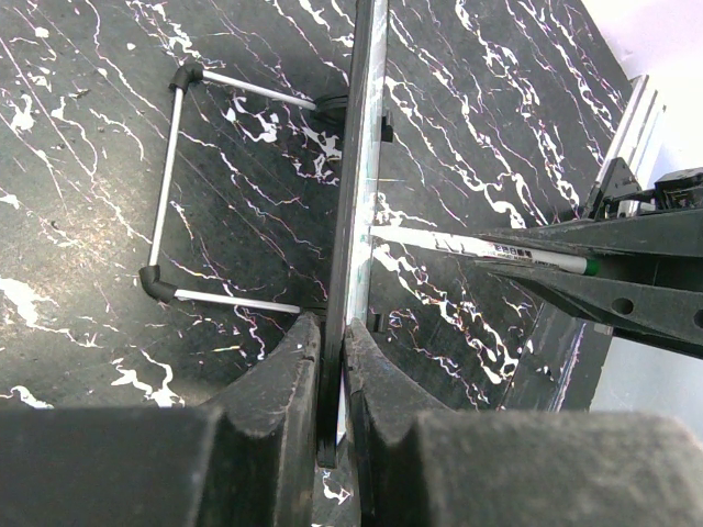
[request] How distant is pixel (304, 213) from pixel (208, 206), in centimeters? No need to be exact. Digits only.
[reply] 7
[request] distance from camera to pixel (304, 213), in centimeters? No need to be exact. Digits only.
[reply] 35
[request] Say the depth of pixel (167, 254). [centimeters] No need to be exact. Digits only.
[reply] 29
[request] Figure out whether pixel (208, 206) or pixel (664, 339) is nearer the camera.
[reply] pixel (664, 339)
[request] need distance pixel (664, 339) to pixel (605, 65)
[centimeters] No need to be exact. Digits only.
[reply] 57
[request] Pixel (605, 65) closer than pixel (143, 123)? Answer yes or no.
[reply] No
